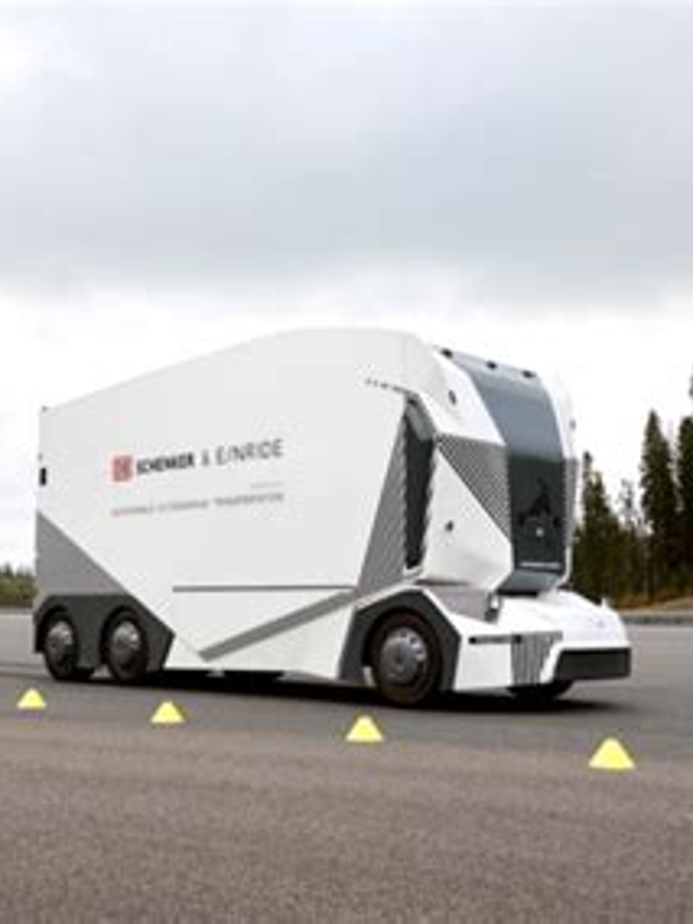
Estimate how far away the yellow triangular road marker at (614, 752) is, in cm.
867.2
